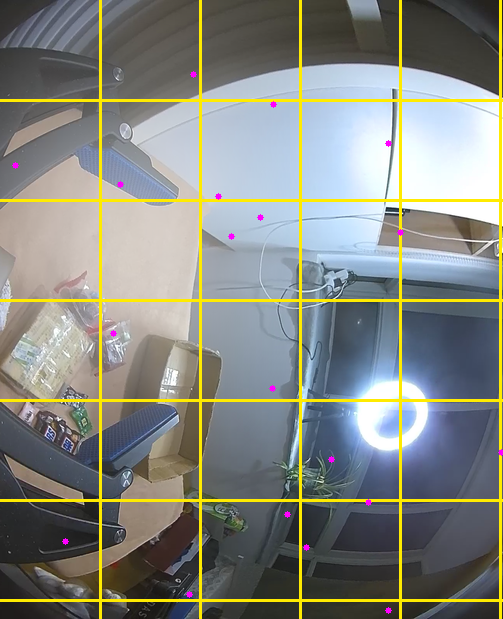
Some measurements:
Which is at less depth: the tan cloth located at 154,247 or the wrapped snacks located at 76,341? The wrapped snacks
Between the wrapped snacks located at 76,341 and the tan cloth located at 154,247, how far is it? Approx. 21.2cm
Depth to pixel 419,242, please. Approx. 61.9cm
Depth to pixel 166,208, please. Approx. 39.2cm
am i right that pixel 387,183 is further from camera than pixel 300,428 No
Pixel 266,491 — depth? Approx. 75.3cm
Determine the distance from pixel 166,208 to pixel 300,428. Approx. 79.6cm
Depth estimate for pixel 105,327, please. Approx. 27.4cm
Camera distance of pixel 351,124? Approx. 22.6cm
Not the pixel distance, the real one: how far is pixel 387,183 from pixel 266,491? Approx. 108.4cm
